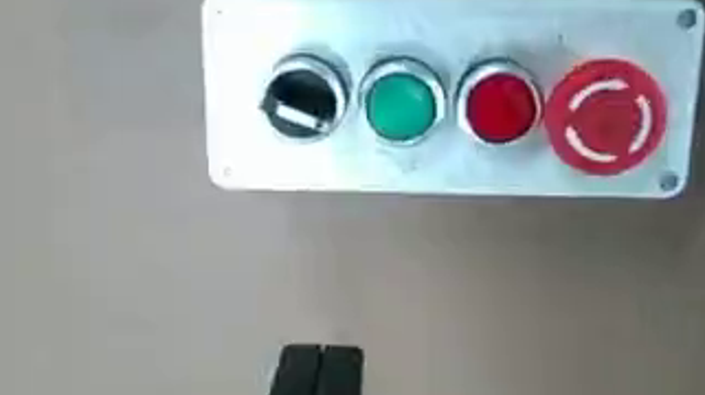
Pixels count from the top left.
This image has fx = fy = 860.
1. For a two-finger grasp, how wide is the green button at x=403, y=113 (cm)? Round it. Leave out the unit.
2
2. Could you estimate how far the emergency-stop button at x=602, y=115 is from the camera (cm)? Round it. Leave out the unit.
27
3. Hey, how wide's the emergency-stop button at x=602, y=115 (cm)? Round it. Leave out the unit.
4
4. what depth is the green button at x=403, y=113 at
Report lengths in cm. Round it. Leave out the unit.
29
